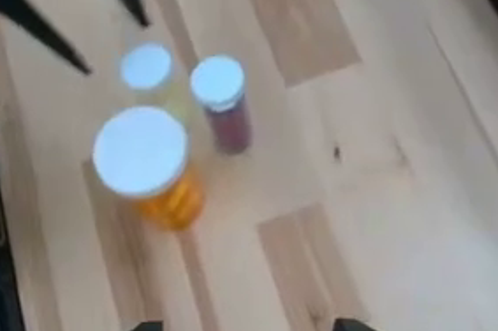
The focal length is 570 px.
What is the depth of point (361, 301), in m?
0.29
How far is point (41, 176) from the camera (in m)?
0.35
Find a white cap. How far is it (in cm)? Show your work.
Pixel: (143, 138)
Endpoints: (94, 153), (187, 153)
Size in pixels = 187 - 94 = 93 px
Real size ≈ 4.5 cm
Depth = focal length × real size / size in pixels = 570 × 4.5 / 93 = 27.6 cm
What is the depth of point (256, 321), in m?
0.30
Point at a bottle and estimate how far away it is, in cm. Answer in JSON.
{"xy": [217, 74], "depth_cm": 27.6}
